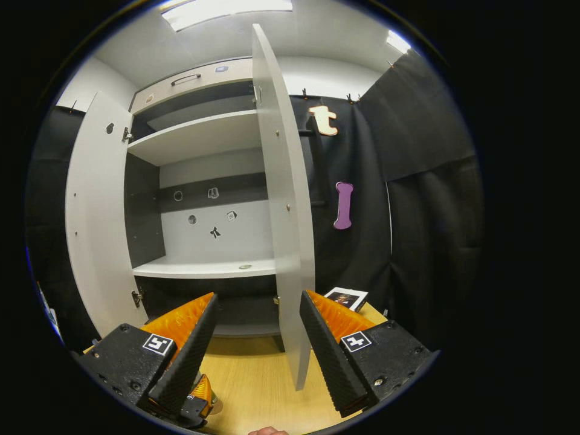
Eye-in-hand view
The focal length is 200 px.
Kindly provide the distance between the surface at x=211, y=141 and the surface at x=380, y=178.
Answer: They're about 53.3 inches apart.
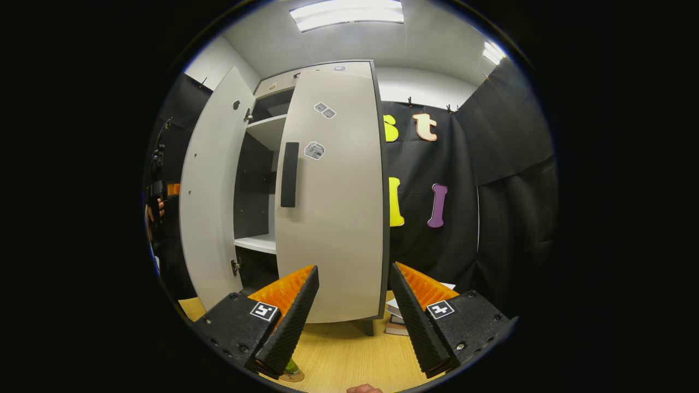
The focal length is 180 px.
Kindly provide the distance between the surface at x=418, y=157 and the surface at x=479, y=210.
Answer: They're about 29.4 inches apart.
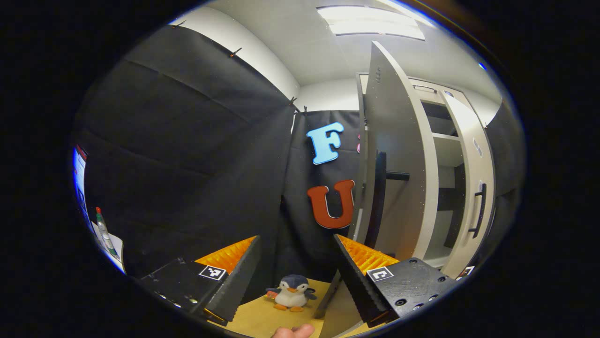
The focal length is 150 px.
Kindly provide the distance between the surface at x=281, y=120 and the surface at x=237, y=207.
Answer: They're about 30.4 inches apart.
